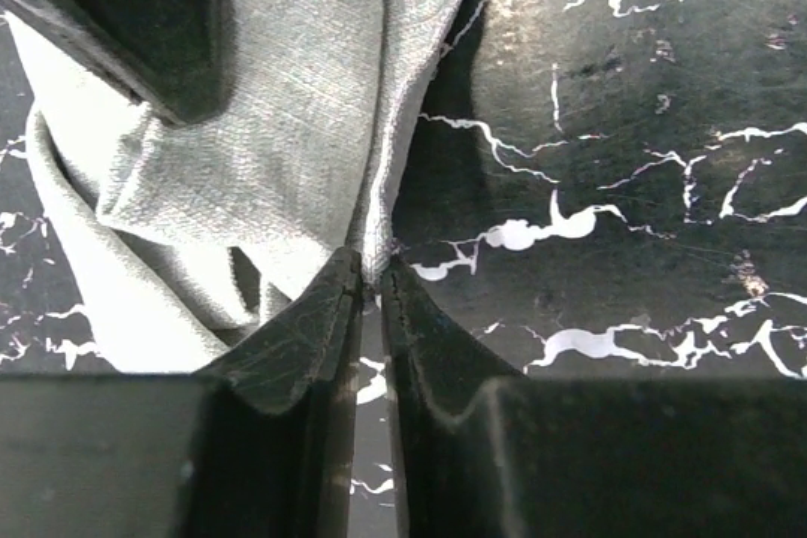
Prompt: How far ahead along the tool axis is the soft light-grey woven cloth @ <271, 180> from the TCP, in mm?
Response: Something like 12 mm.

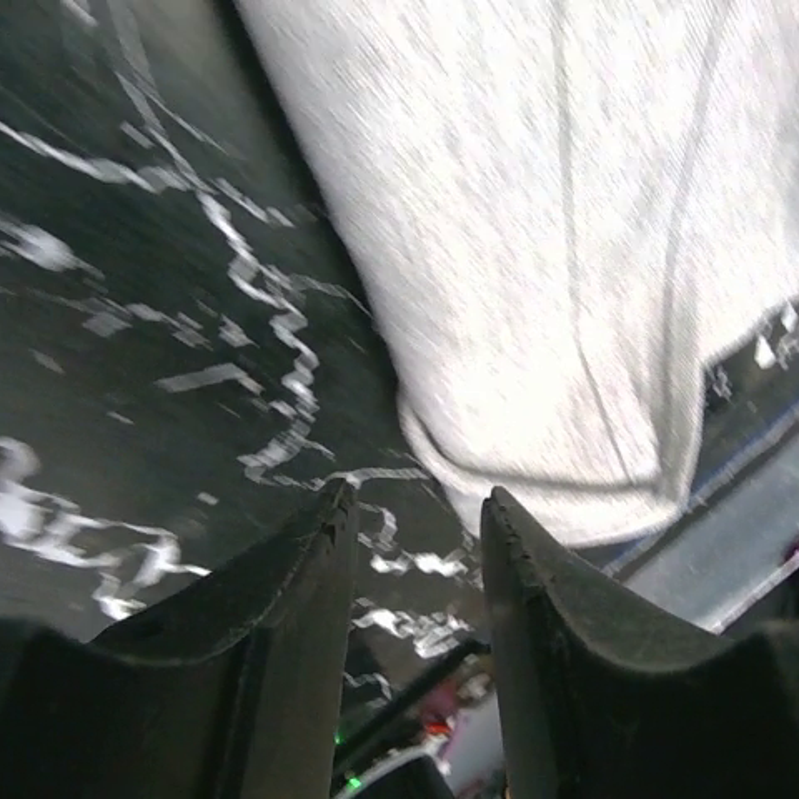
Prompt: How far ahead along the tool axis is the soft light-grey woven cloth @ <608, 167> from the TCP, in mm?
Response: Something like 64 mm.

